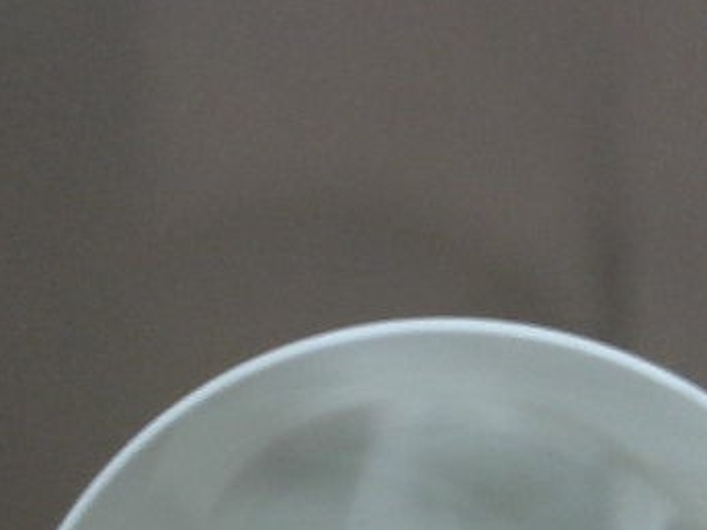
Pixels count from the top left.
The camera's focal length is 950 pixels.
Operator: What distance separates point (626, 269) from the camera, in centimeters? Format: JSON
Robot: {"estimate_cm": 16.7}
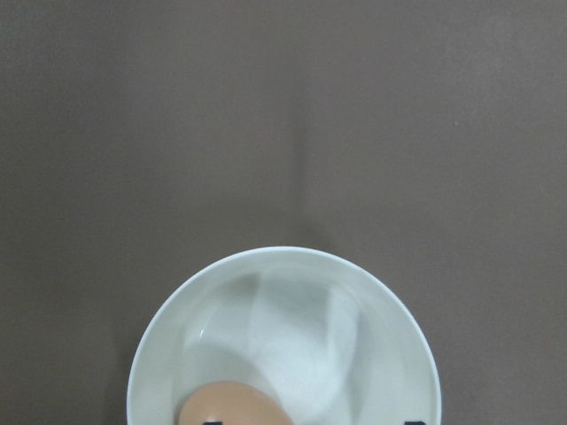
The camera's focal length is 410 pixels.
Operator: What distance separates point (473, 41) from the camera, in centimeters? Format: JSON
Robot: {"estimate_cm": 21.4}
